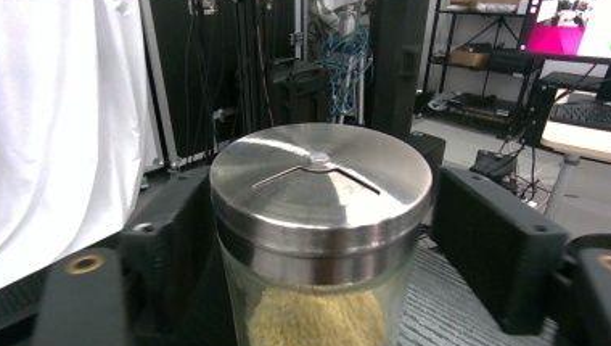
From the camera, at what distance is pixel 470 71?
2.849 m

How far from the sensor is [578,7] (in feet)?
3.536

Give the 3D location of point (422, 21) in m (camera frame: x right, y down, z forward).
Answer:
(0.700, -0.910, 2.110)

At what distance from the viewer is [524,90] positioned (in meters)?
2.339

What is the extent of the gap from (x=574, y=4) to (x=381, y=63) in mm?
1155

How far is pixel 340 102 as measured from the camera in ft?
7.163

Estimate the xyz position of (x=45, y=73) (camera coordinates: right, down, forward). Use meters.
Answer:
(-1.005, -0.386, 1.301)

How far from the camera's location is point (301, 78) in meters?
1.848

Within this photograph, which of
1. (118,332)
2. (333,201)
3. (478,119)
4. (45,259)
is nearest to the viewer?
(118,332)

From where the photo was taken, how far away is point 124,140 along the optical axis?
1.538 metres

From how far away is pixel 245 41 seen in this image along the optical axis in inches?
44.56

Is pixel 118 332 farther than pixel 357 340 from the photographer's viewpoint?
No

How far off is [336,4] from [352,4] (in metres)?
0.311

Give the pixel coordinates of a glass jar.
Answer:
(317, 298)

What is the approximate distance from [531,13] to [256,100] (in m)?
0.948

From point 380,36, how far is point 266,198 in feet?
7.382

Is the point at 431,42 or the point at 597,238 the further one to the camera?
the point at 431,42

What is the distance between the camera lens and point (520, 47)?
1201mm
